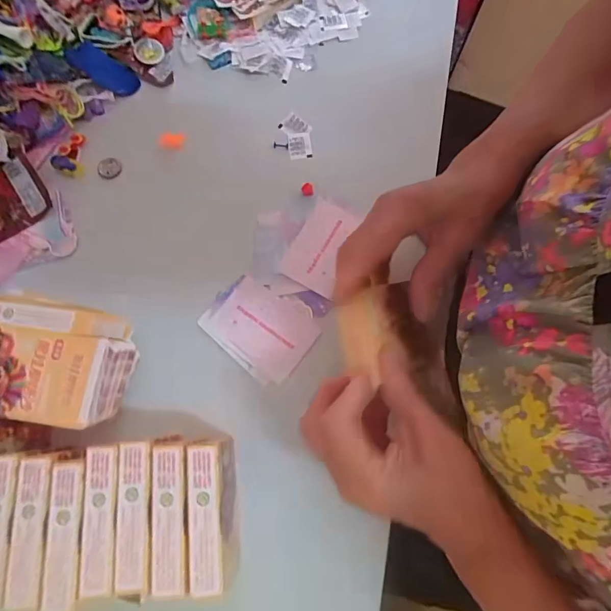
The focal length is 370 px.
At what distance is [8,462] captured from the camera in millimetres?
252

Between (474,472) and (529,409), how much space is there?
0.05 meters

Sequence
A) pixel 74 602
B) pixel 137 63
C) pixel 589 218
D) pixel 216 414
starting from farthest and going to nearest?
pixel 137 63
pixel 216 414
pixel 74 602
pixel 589 218

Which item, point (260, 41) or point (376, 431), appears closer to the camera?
point (376, 431)

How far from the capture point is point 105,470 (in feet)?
0.81

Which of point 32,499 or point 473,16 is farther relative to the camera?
point 473,16

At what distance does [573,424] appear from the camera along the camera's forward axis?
178mm

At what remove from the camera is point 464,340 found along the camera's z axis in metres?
0.25

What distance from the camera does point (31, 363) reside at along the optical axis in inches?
11.08

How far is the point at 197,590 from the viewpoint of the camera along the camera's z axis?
22.8cm

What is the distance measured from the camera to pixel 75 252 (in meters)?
0.37

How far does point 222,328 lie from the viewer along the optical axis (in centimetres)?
33.7

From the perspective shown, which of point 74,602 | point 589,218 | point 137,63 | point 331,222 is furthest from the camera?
point 137,63

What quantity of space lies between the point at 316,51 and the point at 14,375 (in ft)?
1.43

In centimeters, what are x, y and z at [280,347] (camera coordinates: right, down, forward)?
(-2.2, 3.7, 33.3)

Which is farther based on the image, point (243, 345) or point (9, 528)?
point (243, 345)

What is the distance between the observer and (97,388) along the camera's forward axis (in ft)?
0.93

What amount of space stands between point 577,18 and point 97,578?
0.51 metres

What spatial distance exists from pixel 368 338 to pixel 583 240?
0.13m

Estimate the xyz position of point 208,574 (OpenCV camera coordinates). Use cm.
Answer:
(-6.0, 16.7, 23.2)

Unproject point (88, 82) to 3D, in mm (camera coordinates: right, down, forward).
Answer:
(-236, -244, 409)

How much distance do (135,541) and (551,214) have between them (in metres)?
0.32

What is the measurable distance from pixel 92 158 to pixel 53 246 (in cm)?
10.1
